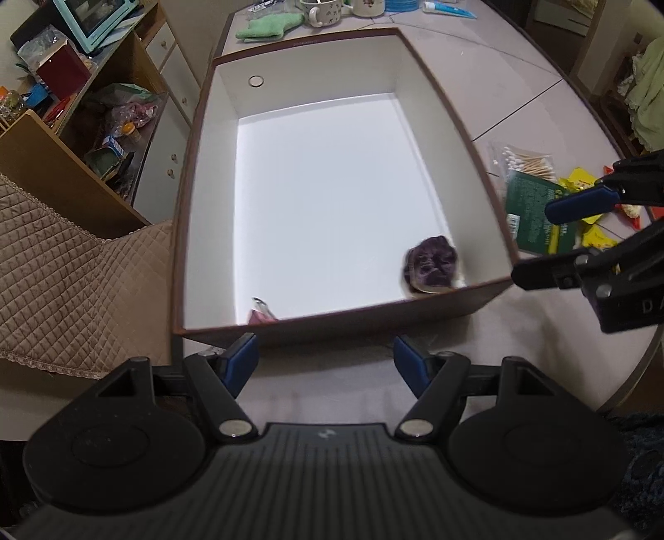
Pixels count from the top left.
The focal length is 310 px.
1. Tell me how much more distant the green cloth at (267, 31) is than the green packet at (535, 211). Measure in centimeters. A rough figure will do.
Around 20 centimetres.
2. What's the distance from my viewpoint to the point at (330, 217)? Measure in centimeters. A rough figure will do.
Around 34 centimetres.
3. Checking: how far is the point at (360, 411) from my camera right now? Measure in centimeters. A rough figure will do.
Around 27 centimetres.
4. what is distance of the point at (137, 171) to the camera
Measure in centimeters. A rough figure will do.
Around 83 centimetres.
5. How far away from the viewer does the purple scrunchie at (431, 268) sit? Measure in centimeters. A rough figure will do.
Around 27 centimetres.
6. Which of the point at (579, 346) and the point at (540, 68) is at the greater distance from the camera?
The point at (540, 68).
7. Distance of the point at (252, 133) from the lens? Measure in centimeters. A rough figure will do.
Around 41 centimetres.
